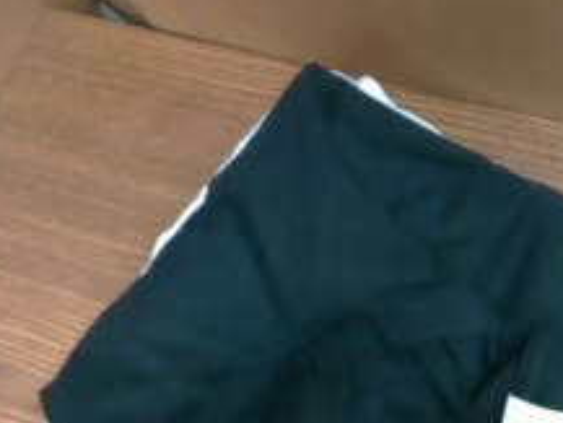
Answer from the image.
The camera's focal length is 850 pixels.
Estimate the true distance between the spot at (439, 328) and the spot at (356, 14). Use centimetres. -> ~19.1 cm
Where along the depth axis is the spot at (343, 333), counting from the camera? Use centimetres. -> The camera is 40.5 cm from the spot at (343, 333).
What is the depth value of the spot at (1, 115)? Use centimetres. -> Estimated at 60.9 cm.
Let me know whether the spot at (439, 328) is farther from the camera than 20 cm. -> Yes.
